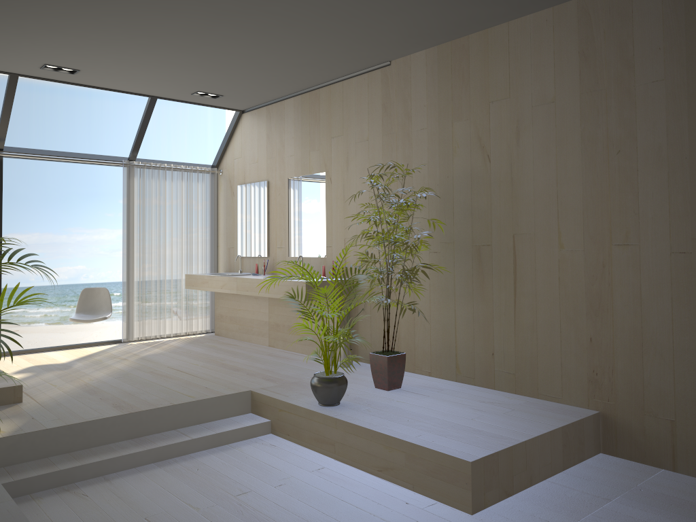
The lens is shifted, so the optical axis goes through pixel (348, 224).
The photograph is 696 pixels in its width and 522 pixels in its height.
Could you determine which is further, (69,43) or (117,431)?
(69,43)

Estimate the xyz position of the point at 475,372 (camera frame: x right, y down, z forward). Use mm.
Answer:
(988, 1141, 4664)

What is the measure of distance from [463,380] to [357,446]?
1.39 metres

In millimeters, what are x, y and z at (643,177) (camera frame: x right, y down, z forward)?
(1832, -293, 3732)

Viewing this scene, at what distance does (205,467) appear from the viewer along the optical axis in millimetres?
3697

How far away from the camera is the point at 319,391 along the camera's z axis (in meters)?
4.04

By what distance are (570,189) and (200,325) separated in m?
4.98

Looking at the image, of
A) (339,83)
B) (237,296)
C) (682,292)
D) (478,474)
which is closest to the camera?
(478,474)

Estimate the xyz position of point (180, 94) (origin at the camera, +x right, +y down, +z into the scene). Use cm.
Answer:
(-181, -142, 651)

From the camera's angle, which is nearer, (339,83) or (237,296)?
(339,83)

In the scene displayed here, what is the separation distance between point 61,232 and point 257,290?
11.9 metres

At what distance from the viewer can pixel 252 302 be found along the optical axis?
685 cm

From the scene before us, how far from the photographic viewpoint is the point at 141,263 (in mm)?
7042

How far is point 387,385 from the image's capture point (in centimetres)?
451

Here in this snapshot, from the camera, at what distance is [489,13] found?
14.2ft

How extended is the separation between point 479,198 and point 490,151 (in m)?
0.37

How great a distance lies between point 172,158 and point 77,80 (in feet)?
37.8

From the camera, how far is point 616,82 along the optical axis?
387 centimetres

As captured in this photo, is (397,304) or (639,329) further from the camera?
(397,304)

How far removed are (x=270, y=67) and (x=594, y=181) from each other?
3082 millimetres

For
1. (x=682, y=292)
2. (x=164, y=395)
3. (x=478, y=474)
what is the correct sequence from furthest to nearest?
(x=164, y=395) > (x=682, y=292) > (x=478, y=474)

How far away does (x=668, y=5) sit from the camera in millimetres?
3637

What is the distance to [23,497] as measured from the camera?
10.8ft
